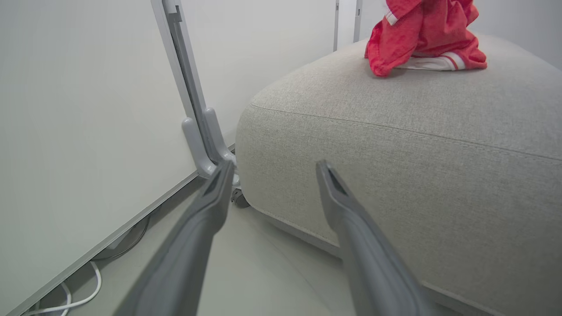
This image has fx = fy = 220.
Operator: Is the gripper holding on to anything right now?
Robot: No, the gripper's jaws are open with nothing between them.
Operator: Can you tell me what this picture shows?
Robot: An open gripper points toward a large grey upholstered seat with a red and white cloth on top, beside white panels and a pale floor with a white cable.
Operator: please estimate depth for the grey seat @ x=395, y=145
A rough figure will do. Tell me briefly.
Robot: 251 millimetres or so.
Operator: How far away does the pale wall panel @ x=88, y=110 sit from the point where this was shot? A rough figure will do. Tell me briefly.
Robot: Roughly 394 millimetres.
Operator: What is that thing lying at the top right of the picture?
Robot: A crumpled red and white cloth
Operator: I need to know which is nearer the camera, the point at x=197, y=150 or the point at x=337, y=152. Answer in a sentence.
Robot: That would be the point at x=337, y=152.
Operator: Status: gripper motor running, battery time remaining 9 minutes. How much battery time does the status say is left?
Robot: 9 minutes
